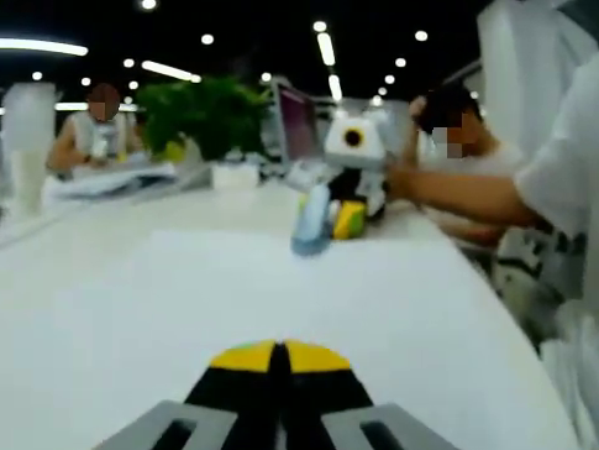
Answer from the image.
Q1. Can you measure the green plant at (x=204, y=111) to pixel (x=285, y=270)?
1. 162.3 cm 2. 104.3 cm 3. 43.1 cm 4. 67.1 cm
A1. 3

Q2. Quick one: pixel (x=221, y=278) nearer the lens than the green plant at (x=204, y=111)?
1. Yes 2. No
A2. 1

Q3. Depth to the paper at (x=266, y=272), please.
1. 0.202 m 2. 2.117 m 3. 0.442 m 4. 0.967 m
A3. 1

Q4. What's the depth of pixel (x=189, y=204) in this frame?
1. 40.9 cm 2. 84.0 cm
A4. 1

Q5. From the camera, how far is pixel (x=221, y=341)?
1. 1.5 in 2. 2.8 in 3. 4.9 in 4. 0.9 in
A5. 3

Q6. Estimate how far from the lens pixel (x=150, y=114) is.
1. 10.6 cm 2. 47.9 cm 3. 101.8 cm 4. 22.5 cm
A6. 2

